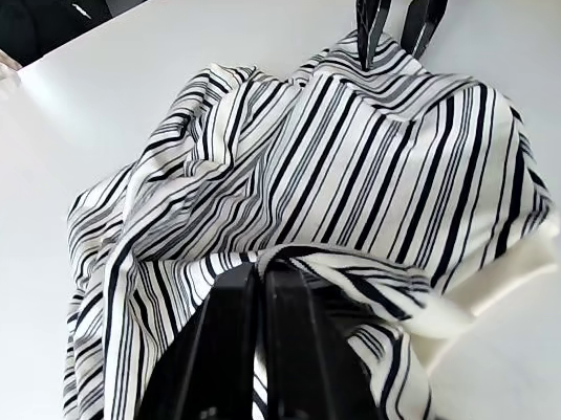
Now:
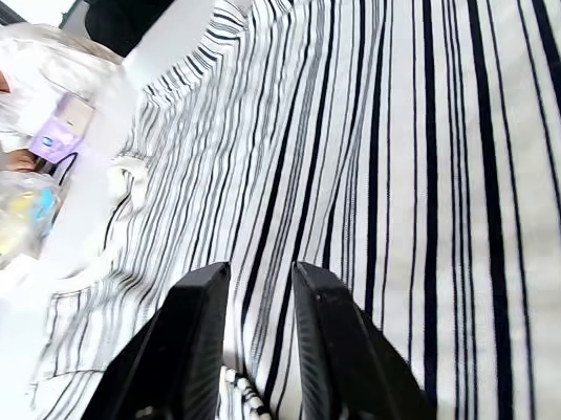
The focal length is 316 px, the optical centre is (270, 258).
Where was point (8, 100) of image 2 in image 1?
out of view
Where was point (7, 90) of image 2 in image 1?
out of view
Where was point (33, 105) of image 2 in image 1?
out of view
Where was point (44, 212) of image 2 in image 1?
out of view
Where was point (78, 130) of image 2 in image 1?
out of view
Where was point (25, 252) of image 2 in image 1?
out of view
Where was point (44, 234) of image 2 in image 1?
out of view
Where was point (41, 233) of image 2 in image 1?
out of view
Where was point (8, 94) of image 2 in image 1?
out of view
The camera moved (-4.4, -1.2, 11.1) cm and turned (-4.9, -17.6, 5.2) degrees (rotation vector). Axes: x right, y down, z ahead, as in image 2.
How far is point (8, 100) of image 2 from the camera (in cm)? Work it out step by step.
Same point in image 1: out of view, so can't triangulate
Depth by eye: about 89.6 cm
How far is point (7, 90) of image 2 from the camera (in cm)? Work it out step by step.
Same point in image 1: out of view, so can't triangulate
Depth by eye: about 88.3 cm
